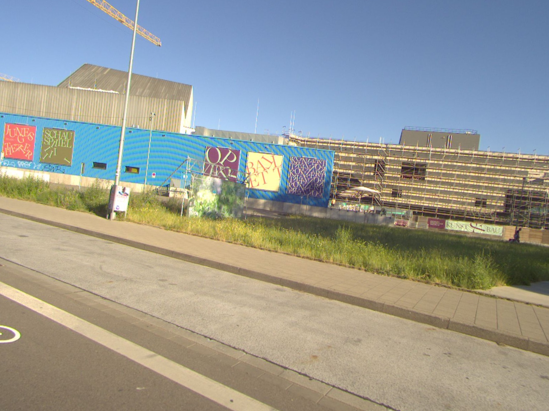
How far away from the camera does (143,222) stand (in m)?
13.1

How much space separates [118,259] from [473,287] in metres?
7.74

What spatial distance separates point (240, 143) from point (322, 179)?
1092 centimetres

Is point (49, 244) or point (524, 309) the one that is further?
point (49, 244)

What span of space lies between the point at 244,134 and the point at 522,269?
4306 cm

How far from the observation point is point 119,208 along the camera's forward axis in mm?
13263

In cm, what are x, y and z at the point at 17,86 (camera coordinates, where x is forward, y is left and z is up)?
(6940, 4862, 2172)

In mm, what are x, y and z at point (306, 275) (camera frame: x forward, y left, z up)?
(7293, -662, -1408)

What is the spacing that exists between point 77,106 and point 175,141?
3496 cm

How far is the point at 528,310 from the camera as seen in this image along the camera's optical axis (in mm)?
6245

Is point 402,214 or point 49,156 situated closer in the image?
point 49,156

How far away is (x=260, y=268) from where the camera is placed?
24.6ft

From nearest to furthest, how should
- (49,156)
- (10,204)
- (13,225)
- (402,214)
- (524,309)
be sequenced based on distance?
(524,309)
(13,225)
(10,204)
(49,156)
(402,214)

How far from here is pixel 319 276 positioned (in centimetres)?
730

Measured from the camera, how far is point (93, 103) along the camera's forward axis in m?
67.3

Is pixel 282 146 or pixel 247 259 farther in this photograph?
pixel 282 146

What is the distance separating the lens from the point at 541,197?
7506 cm

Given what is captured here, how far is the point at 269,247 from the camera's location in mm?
10207

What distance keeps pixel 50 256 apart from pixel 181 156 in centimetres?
3864

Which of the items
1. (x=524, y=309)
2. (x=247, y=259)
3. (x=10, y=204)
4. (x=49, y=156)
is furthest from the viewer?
(x=49, y=156)

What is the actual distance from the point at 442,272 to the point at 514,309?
6.04ft

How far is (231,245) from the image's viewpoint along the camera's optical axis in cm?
1036

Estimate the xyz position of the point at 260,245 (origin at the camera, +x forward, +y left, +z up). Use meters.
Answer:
(10.45, 0.40, -1.15)
